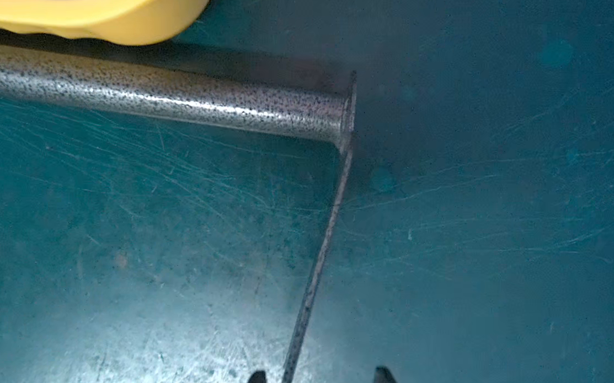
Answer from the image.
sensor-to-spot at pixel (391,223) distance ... 20.3 centimeters.
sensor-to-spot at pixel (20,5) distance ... 12.3 centimeters.
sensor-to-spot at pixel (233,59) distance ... 19.8 centimeters.
